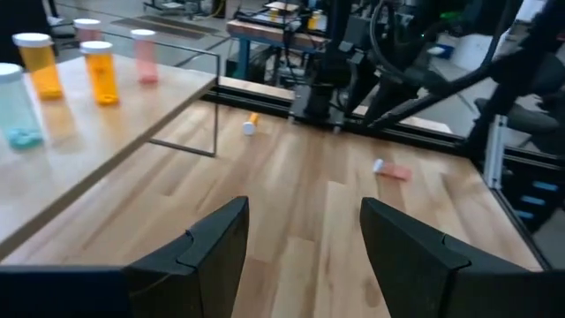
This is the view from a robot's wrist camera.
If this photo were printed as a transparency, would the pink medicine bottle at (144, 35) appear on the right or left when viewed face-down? right
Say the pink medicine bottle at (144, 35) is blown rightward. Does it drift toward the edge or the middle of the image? the middle
